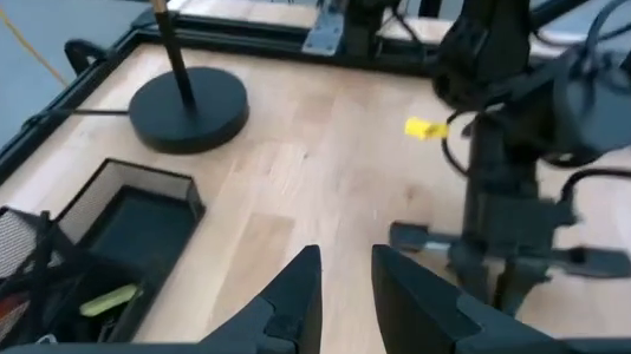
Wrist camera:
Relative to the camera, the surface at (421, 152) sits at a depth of 0.469 m.
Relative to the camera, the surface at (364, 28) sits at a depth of 0.549 m.
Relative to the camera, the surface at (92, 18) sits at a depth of 2.565 m.
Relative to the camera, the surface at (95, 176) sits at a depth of 0.379 m.
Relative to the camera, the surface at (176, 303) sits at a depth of 0.344 m.
